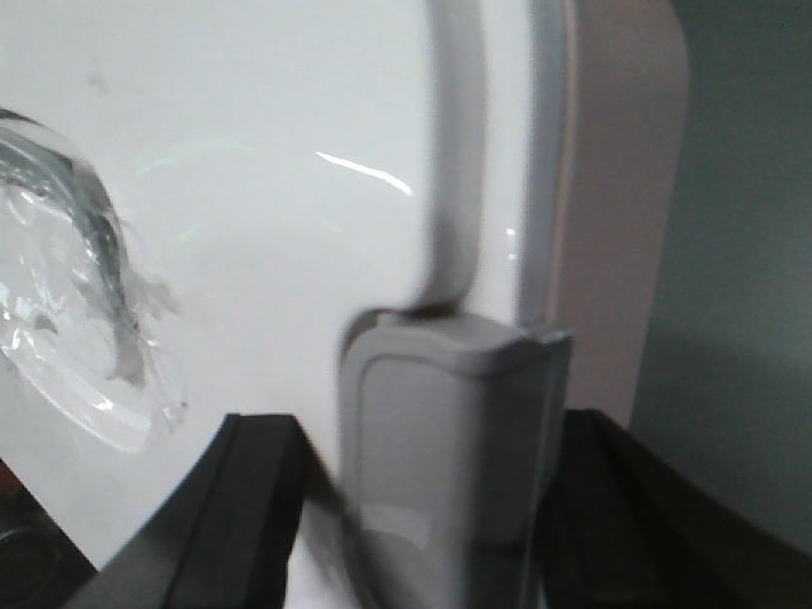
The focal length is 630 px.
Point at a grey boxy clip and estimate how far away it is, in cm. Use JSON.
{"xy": [452, 400], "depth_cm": 8.0}
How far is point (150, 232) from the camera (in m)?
0.128
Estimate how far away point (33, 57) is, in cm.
13.7
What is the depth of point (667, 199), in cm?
10.7
